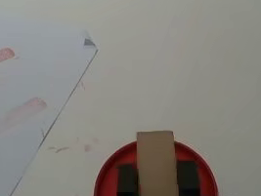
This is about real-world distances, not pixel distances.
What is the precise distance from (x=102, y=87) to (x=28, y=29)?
8.4 centimetres

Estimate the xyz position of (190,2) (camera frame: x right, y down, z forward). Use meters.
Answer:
(0.049, -0.078, 0.306)

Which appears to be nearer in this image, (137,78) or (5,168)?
(5,168)

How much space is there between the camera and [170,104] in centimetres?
25.5

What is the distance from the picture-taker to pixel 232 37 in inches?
11.08

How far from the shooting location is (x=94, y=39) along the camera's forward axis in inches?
11.50

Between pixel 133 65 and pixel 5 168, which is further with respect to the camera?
pixel 133 65

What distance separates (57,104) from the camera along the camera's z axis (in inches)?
10.30

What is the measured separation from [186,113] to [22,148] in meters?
0.105

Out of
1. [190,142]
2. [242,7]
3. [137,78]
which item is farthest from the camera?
[242,7]

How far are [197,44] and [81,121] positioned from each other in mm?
101

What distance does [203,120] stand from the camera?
0.246m

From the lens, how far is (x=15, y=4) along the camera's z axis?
0.322 meters

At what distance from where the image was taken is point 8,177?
0.771 ft

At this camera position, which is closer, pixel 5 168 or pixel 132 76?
pixel 5 168

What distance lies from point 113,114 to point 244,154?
0.283 ft

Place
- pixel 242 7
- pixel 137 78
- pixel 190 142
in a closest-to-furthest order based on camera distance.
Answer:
1. pixel 190 142
2. pixel 137 78
3. pixel 242 7

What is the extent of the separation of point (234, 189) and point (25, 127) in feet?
0.444

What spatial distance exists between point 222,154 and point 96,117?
0.274ft

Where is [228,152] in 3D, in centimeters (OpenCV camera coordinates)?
(5.9, 3.3, 23.3)

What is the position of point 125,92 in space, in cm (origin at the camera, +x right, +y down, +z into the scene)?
(-0.3, -0.4, 26.4)

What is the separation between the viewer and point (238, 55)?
272 mm

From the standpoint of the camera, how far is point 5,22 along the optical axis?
1.016 feet
